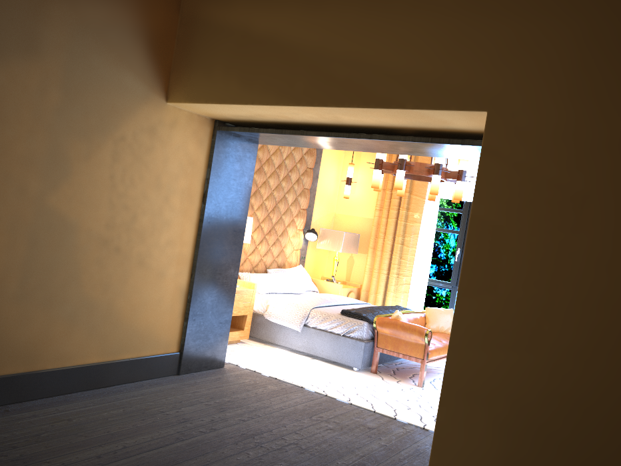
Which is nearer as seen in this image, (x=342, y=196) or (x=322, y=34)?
(x=322, y=34)

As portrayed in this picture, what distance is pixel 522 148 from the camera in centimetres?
311

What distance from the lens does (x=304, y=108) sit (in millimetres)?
3922

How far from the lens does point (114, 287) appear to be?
4380 mm

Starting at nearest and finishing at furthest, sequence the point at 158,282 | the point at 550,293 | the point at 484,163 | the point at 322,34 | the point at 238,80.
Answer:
the point at 550,293, the point at 484,163, the point at 322,34, the point at 238,80, the point at 158,282

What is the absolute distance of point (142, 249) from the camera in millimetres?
4551

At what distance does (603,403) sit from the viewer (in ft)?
9.23

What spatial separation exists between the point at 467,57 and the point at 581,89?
25.1 inches

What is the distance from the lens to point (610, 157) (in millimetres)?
2882

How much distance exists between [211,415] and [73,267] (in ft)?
4.63

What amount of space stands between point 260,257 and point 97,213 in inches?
144

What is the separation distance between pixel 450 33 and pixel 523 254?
1.31m

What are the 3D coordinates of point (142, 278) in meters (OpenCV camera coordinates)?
(-1.31, 0.35, 4.59)

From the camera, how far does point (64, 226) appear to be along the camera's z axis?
13.0 ft

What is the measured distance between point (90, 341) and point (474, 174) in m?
5.87

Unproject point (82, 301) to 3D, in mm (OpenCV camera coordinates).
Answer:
(-1611, 485, 4157)

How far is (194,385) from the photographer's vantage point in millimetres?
4829

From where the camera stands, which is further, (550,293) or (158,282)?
(158,282)

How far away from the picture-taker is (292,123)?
15.0ft

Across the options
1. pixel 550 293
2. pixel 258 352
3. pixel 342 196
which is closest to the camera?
pixel 550 293

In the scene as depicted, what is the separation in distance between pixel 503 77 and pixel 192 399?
3118mm

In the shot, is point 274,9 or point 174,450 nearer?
point 174,450

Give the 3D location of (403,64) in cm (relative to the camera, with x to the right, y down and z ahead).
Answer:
(55, -99, 351)
